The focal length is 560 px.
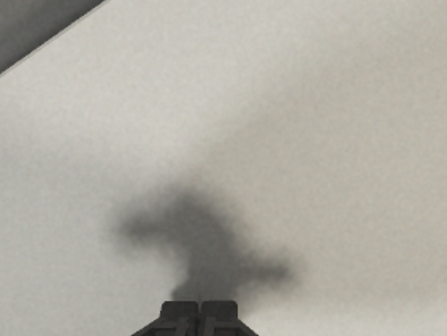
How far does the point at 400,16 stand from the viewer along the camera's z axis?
0.400 ft

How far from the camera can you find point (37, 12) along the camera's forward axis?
150 mm

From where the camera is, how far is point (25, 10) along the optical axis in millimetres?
150

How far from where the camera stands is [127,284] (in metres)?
0.143

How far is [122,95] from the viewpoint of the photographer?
5.06 inches

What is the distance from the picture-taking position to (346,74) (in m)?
0.126

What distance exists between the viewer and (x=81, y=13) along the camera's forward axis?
150 millimetres
